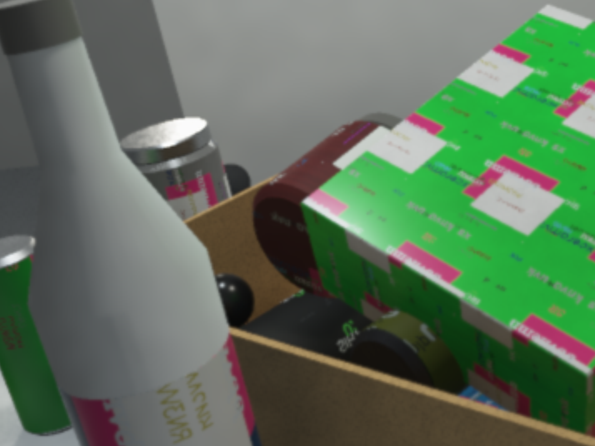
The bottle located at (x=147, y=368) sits 14.8 in from the camera.
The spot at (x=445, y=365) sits 17.3 in from the camera.
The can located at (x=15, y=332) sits 25.0 in from the camera.
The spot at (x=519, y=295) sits 15.7 in from the camera.
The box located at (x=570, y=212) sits 16.8 in from the camera.
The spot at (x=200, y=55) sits 48.8 in from the camera.
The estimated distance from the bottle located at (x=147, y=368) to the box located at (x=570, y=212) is 7.8 in.
